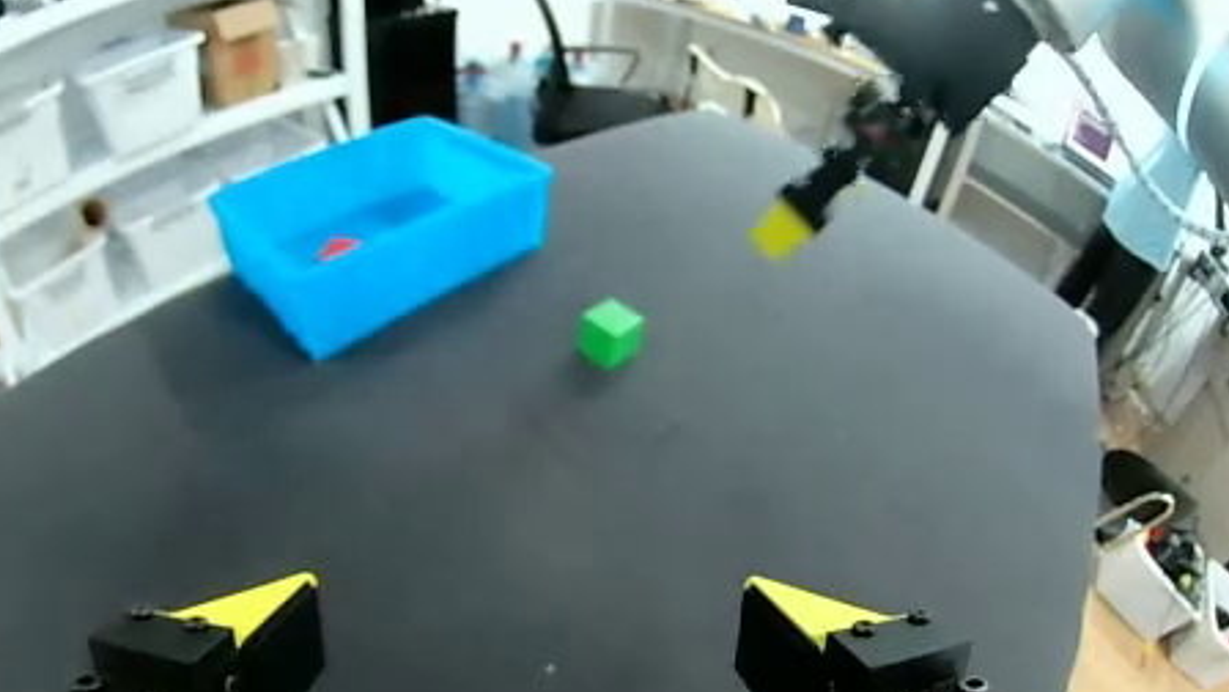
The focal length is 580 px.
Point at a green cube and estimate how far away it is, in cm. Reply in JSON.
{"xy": [613, 336], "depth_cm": 36.4}
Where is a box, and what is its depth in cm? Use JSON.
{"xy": [407, 251], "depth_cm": 37.5}
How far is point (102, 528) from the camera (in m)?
0.261
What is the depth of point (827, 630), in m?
0.079
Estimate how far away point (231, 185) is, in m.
0.403
